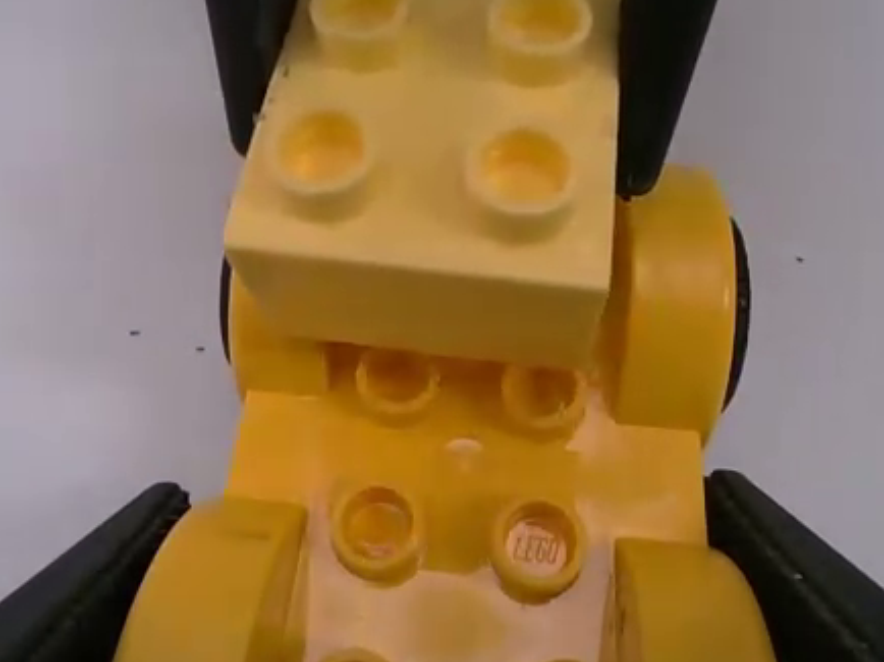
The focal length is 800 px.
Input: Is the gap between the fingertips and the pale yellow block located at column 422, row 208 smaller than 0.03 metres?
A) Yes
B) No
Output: B)
